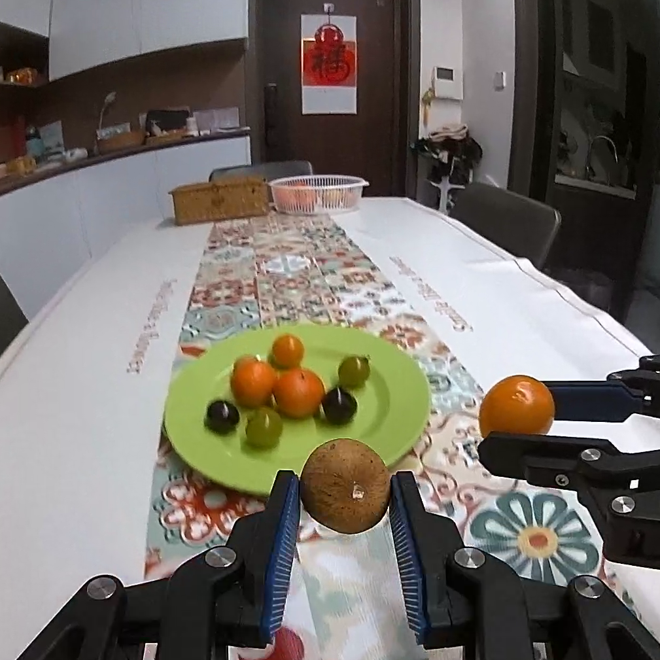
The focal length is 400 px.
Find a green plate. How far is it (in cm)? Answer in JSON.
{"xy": [394, 394], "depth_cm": 33.4}
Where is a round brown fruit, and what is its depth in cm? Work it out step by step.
Location: (345, 484)
Edge pixels: (343, 533), (346, 439)
Apparent size = sqrt((346 - 343)^2 + (533 - 439)^2) = 94 px
Physical size: about 2.8 cm
Depth = focal length * physical size / apparent size = 400 * 2.8 / 94 = 11.9 cm
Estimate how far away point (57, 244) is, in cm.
130.0
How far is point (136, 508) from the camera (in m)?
0.25
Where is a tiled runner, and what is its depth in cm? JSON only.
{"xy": [283, 263], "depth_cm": 64.3}
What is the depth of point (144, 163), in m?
1.54
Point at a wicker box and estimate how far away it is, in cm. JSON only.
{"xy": [219, 199], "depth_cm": 92.4}
